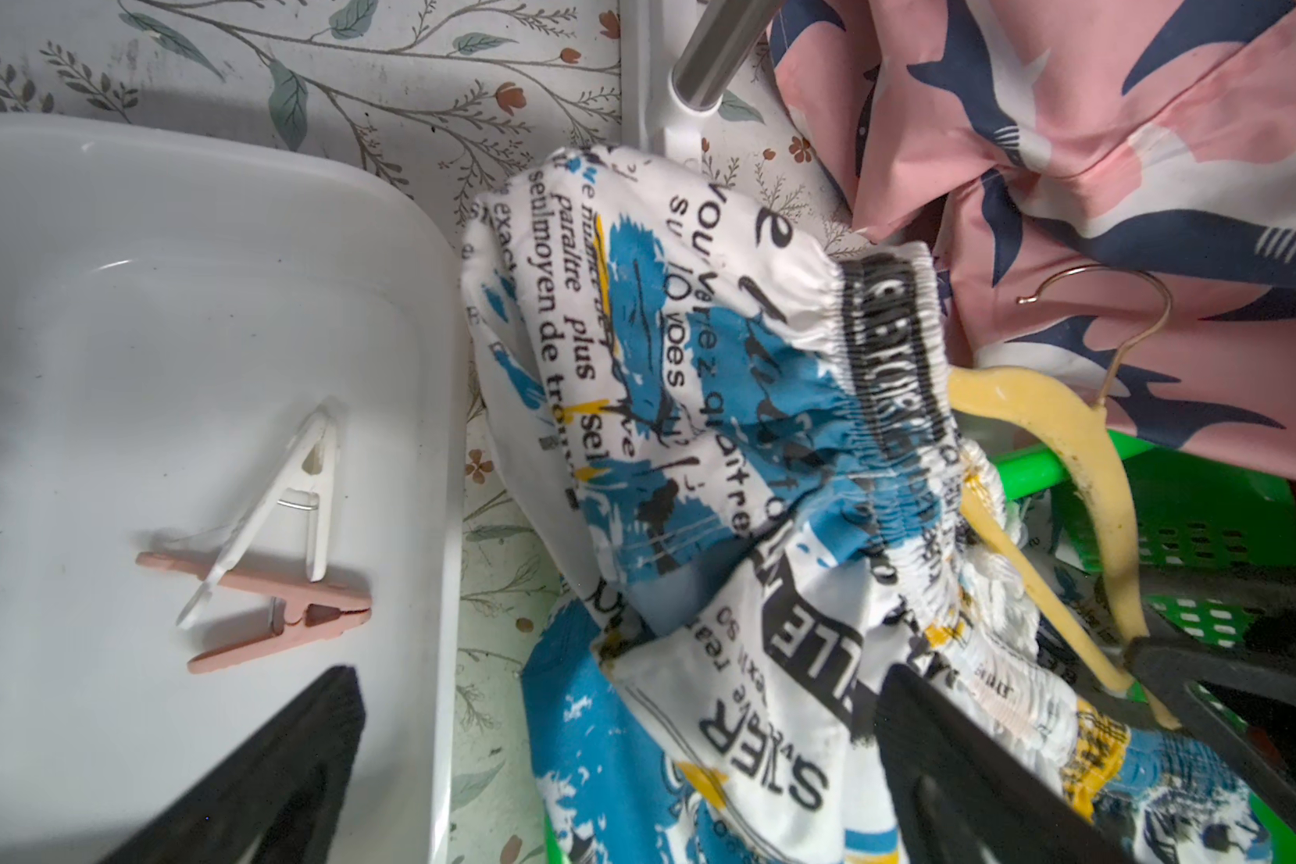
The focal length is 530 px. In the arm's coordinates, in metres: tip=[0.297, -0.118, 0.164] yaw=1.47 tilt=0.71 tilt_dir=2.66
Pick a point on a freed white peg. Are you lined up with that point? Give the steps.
Freed white peg: at (322, 504)
Going straight down, the gripper lands at: (515, 578)
Gap right in the picture ≈ -0.075 m
Gap up in the picture ≈ 0.031 m
Picture right, in the arm's axes = (cos(yaw), sin(yaw)) = (cos(1.47), sin(1.47)) = (0.101, 0.995)
Picture up, in the arm's axes = (-sin(yaw), cos(yaw)) = (-0.995, 0.101)
Move = gap right × picture right + gap up × picture up = -0.075 × (0.101, 0.995) + 0.031 × (-0.995, 0.101) = (-0.038, -0.071) m
Target = tip + move = (0.297, -0.118) + (-0.038, -0.071) = (0.259, -0.189) m
Distance to move = √((-0.038)² + (-0.071)²) = 0.081 m
Lined up (within 0.02 m)? 0.081 ≥ 0.02, so no
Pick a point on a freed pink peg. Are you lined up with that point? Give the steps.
Freed pink peg: at (305, 594)
Going straight down, the gripper lands at: (515, 578)
Gap right in the picture ≈ -0.079 m
Gap up in the picture ≈ 0.000 m
Picture right, in the arm's axes = (cos(yaw), sin(yaw)) = (cos(1.47), sin(1.47)) = (0.101, 0.995)
Picture up, in the arm's axes = (-sin(yaw), cos(yaw)) = (-0.995, 0.101)
Move = gap right × picture right + gap up × picture up = -0.079 × (0.101, 0.995) + 0.000 × (-0.995, 0.101) = (-0.008, -0.079) m
Target = tip + move = (0.297, -0.118) + (-0.008, -0.079) = (0.289, -0.197) m
Distance to move = √((-0.008)² + (-0.079)²) = 0.079 m
Lined up (within 0.02 m)? 0.079 ≥ 0.02, so no
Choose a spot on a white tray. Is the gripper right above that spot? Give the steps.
White tray: at (110, 252)
Going straight down, the gripper lands at: (515, 578)
Gap right in the picture ≈ -0.153 m
Gap up in the picture ≈ 0.116 m
Picture right, in the arm's axes = (cos(yaw), sin(yaw)) = (cos(1.47), sin(1.47)) = (0.101, 0.995)
Picture up, in the arm's axes = (-sin(yaw), cos(yaw)) = (-0.995, 0.101)
Move = gap right × picture right + gap up × picture up = -0.153 × (0.101, 0.995) + 0.116 × (-0.995, 0.101) = (-0.131, -0.141) m
Target = tip + move = (0.297, -0.118) + (-0.131, -0.141) = (0.166, -0.259) m
Distance to move = √((-0.131)² + (-0.141)²) = 0.192 m
Lined up (within 0.02 m)? 0.192 ≥ 0.02, so no
